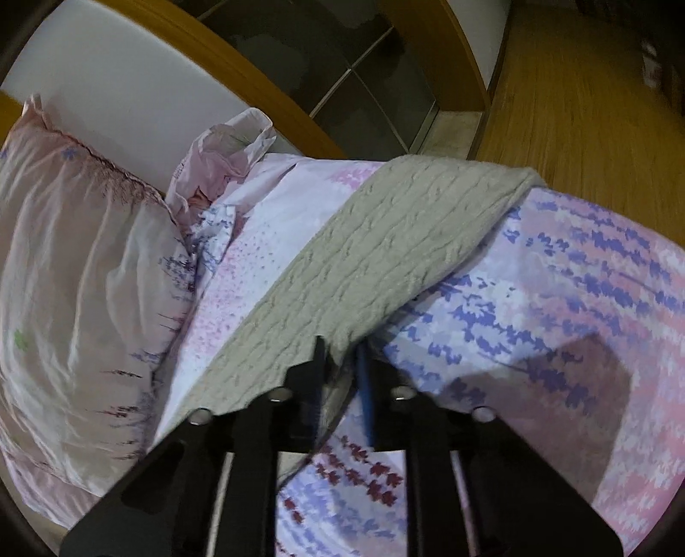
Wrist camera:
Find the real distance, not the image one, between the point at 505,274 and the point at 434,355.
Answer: It comes to 45 mm.
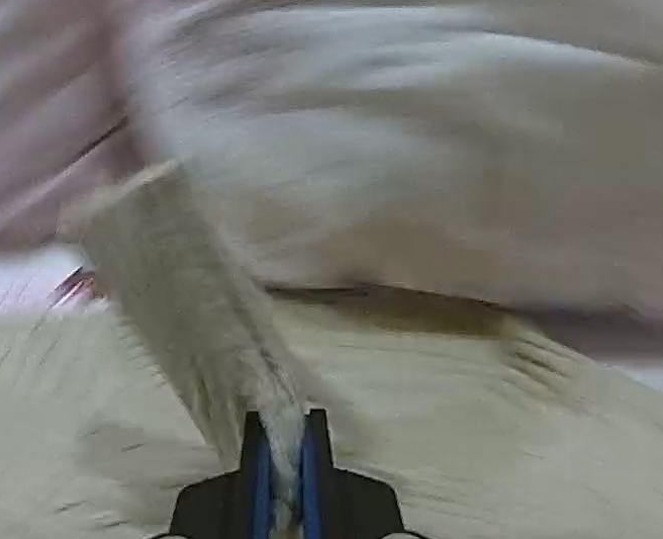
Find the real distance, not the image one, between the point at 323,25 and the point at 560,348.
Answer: It comes to 164 mm.
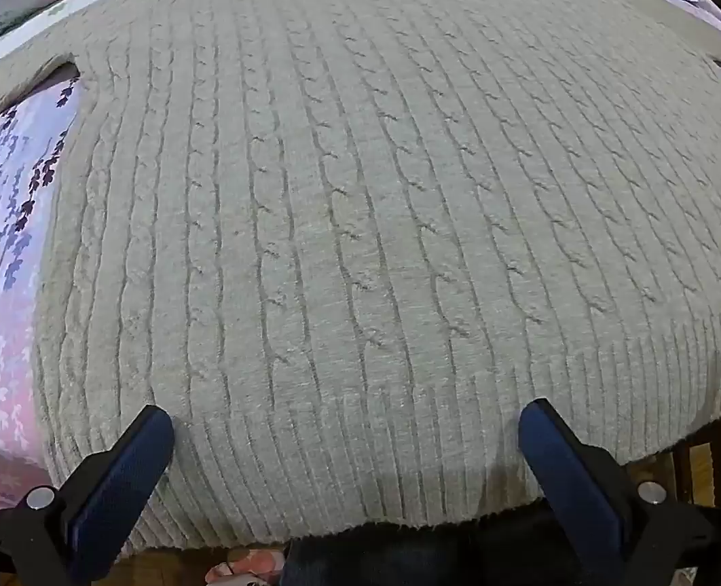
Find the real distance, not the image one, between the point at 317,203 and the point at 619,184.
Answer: It comes to 131 mm.
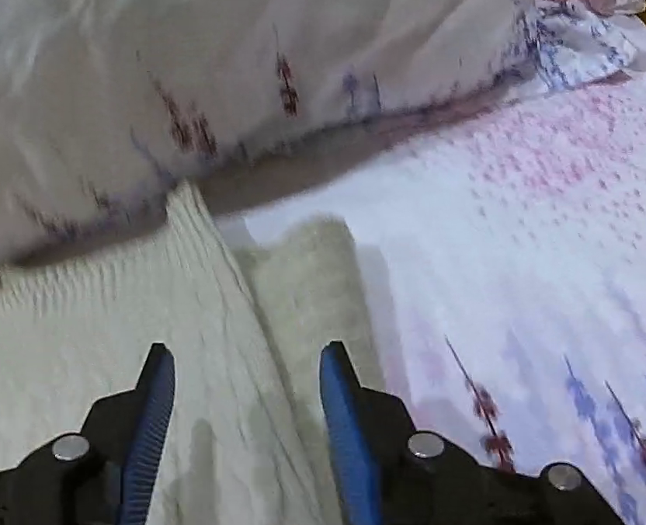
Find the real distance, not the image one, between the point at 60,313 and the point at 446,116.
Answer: It comes to 249 mm.
